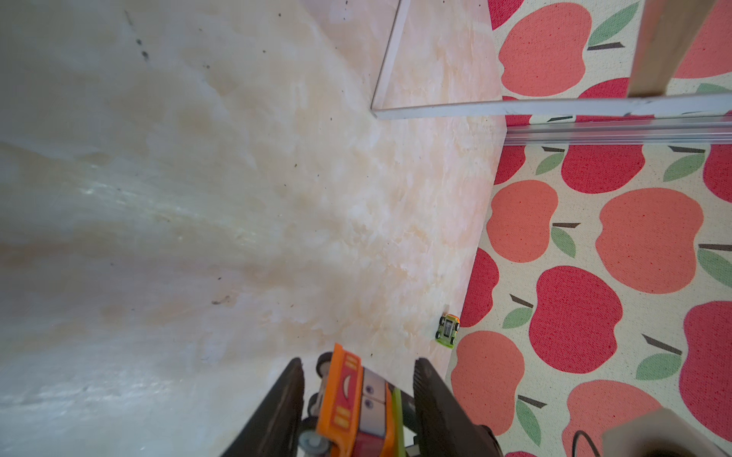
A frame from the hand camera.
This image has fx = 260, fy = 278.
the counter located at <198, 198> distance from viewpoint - 4.7 inches
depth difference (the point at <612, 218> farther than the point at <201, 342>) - 14.7 inches
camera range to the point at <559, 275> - 20.7 inches
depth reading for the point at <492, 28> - 17.0 inches
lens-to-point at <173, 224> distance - 4.4 inches
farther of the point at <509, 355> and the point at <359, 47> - The point at <509, 355>
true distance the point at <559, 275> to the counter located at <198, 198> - 25.2 inches
